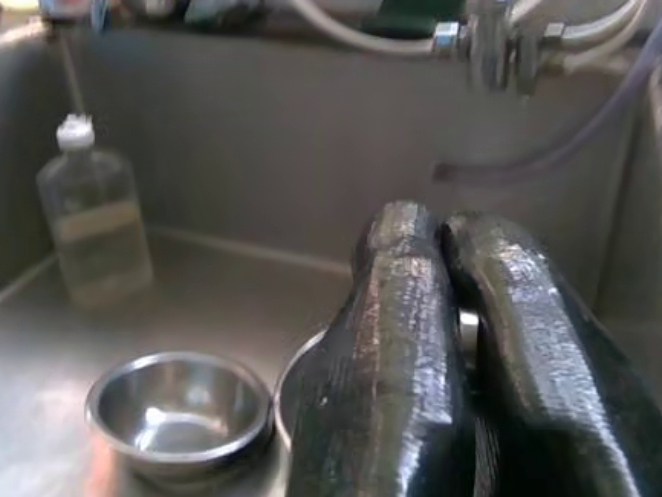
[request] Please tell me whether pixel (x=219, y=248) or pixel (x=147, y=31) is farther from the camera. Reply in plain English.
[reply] Pixel (x=219, y=248) is further away.
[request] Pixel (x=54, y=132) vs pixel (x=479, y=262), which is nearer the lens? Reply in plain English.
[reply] That would be pixel (x=479, y=262).
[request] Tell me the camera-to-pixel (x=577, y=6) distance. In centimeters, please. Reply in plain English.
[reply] The depth is 42.7 centimeters.
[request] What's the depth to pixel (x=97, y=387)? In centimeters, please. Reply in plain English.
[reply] 43.7 centimeters.
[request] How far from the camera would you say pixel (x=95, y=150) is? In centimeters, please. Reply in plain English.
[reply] Depth: 52.9 centimeters.
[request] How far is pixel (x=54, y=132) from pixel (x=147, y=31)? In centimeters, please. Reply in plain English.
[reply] Approximately 14.7 centimeters.
